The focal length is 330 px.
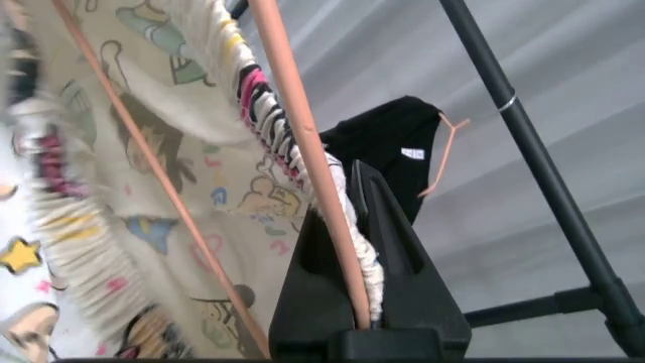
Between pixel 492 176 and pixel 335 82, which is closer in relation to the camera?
pixel 492 176

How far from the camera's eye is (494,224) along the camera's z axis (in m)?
0.944

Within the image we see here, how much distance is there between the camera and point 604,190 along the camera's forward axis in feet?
2.603

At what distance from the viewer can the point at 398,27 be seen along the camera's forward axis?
3.599 feet

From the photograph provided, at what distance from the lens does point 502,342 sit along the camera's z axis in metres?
0.983

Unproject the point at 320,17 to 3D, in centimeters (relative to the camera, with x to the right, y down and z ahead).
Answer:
(0.5, -64.2, 127.9)

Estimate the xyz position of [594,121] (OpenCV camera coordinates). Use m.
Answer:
(0.679, -0.145, 0.792)

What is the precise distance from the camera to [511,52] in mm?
883

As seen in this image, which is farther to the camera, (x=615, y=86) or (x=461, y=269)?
(x=461, y=269)

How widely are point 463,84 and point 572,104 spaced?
0.287 m

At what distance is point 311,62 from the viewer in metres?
1.320

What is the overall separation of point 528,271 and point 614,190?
0.964 ft

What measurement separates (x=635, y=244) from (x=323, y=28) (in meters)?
1.178

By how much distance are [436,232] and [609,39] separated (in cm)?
66.4

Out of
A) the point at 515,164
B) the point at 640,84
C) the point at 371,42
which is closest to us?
the point at 640,84

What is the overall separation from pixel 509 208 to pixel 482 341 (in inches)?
17.41

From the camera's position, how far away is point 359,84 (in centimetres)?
122.0

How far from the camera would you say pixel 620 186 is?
0.774 m

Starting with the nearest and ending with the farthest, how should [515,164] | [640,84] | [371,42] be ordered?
[640,84] → [515,164] → [371,42]

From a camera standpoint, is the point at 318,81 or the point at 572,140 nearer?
the point at 572,140

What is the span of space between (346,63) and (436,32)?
1.141 feet

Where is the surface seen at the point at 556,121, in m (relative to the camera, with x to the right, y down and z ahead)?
(0.619, -0.154, 0.839)

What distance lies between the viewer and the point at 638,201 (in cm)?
75.8
